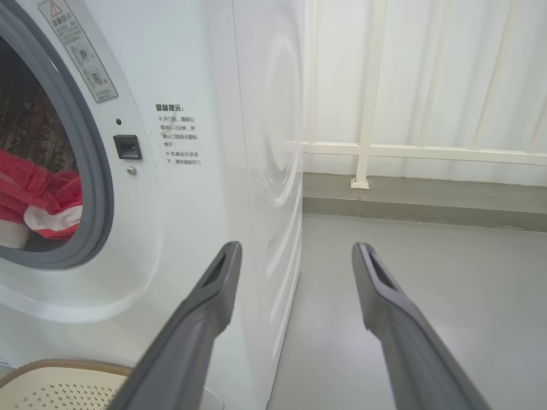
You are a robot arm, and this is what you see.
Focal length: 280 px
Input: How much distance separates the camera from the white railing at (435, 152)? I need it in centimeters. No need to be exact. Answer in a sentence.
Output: In camera coordinates, the white railing at (435, 152) has a depth of 109 cm.
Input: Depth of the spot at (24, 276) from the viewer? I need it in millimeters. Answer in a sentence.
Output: From the lens, the spot at (24, 276) is about 400 mm away.
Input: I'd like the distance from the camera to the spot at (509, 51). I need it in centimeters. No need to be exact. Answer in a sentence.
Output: The distance from the camera to the spot at (509, 51) is 94 cm.
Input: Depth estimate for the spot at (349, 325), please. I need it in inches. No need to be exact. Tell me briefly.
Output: The spot at (349, 325) sits 25 in from the camera.
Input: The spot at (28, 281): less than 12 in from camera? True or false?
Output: false
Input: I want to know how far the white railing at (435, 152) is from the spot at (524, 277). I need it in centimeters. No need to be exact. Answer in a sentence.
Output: A straight line from the white railing at (435, 152) to the spot at (524, 277) would be 54 cm long.
